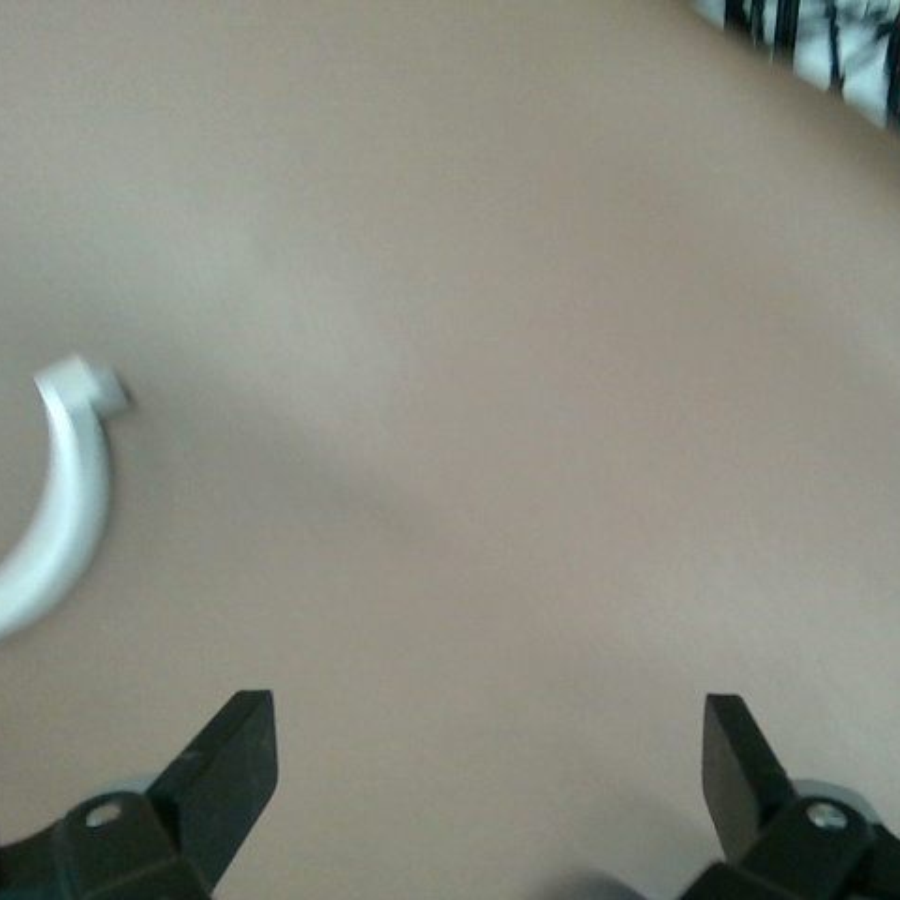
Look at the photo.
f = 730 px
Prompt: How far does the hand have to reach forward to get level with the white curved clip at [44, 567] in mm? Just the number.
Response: 186

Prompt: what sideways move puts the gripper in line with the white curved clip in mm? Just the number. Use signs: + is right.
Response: -229

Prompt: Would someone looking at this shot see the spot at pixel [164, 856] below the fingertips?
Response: yes

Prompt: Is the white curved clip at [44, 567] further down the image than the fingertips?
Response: no

